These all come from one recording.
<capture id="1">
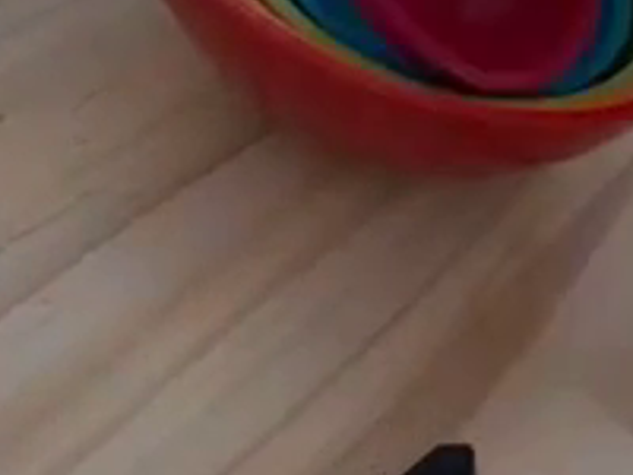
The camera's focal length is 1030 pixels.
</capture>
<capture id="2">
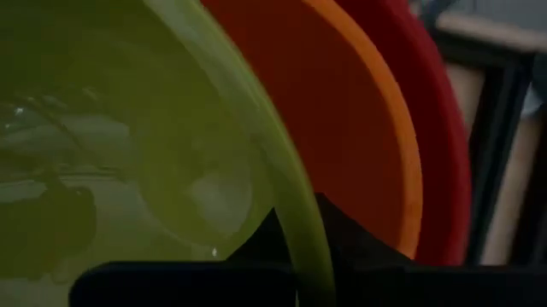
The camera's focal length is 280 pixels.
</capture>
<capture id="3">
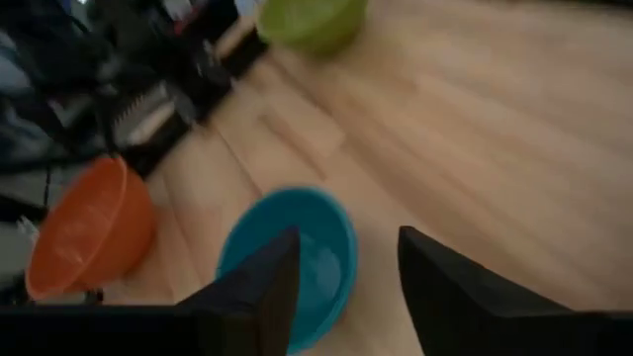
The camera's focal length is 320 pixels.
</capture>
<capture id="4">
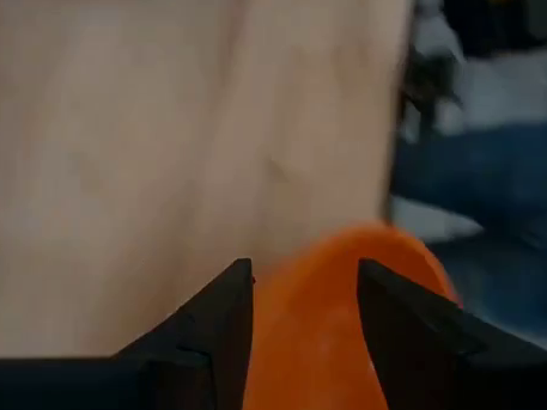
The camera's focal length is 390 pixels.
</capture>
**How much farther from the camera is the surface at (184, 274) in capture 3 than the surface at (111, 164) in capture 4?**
0.213 metres.

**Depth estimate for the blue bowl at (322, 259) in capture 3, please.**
0.338 metres.

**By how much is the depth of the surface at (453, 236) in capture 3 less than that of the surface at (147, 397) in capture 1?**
0.090 metres.

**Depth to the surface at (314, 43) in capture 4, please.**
0.339 metres.

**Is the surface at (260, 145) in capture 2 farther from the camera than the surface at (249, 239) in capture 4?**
No.

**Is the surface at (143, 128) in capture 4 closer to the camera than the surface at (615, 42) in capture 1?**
Yes.

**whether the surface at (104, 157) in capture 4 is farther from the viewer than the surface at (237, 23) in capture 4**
No.

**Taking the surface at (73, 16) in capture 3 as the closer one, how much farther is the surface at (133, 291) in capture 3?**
0.093 metres.

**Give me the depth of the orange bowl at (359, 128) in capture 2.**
0.140 metres.

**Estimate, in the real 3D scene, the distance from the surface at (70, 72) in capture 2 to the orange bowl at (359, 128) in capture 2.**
0.139 metres.

